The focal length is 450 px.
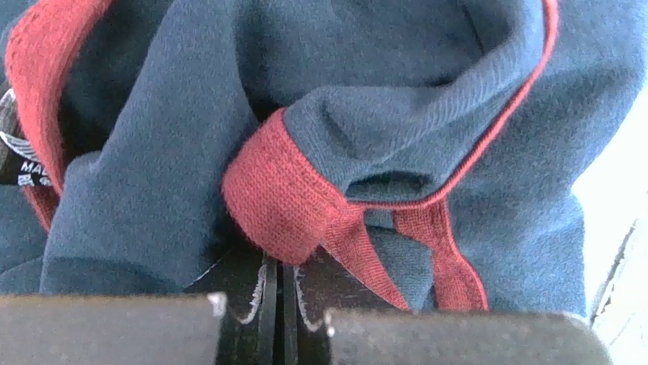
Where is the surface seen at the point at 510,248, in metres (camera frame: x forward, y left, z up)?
(0.135, -0.053, -0.019)

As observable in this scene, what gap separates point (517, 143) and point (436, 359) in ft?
0.31

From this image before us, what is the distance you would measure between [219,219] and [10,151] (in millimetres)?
61

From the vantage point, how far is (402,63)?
10.1 centimetres

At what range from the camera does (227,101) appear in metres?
0.09

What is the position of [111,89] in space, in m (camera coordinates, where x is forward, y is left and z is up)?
(0.105, 0.052, 0.023)

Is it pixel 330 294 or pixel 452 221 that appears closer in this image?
pixel 330 294

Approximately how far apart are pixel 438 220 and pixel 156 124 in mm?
79

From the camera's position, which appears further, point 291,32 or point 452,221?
point 452,221

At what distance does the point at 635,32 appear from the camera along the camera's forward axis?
10.8 cm

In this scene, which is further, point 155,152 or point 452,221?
point 452,221

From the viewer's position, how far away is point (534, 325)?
34mm

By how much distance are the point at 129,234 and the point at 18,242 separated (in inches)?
2.00

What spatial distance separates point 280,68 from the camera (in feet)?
0.33

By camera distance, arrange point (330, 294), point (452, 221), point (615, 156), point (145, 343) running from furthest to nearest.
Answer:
point (615, 156) → point (452, 221) → point (330, 294) → point (145, 343)

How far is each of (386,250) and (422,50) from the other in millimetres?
57

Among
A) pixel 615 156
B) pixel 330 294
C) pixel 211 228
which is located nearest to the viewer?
pixel 330 294

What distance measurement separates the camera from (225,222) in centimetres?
10.1

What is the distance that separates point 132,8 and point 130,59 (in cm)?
1.2

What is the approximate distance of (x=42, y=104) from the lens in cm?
9.6

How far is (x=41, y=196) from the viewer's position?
115 mm

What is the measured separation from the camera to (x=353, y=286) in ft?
0.28

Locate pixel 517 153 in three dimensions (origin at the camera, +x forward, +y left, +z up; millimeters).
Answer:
(118, -49, 8)
